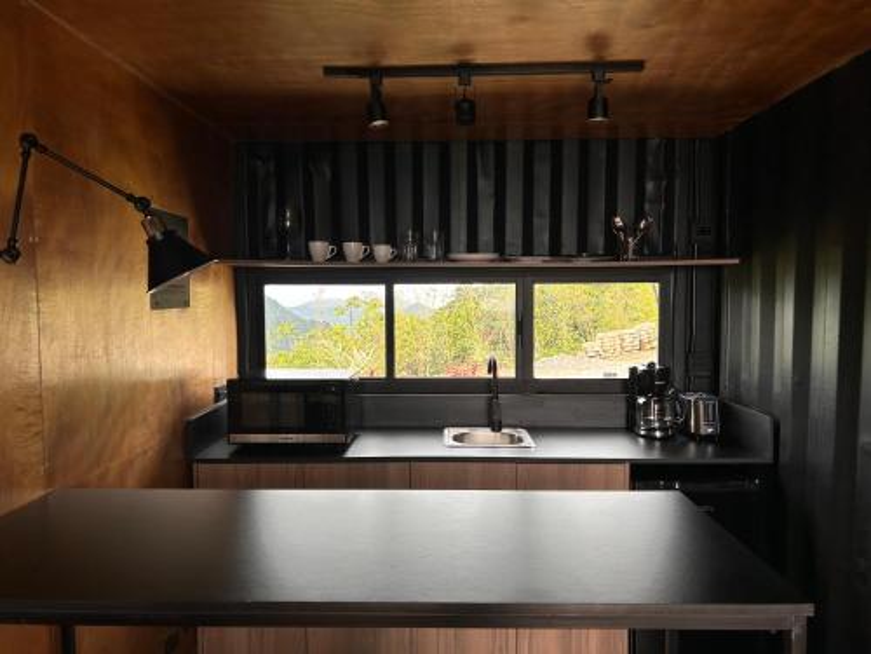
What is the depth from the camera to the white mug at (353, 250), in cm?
342.6
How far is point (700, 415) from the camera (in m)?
3.295
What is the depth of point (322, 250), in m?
3.426
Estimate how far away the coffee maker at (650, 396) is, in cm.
343.0
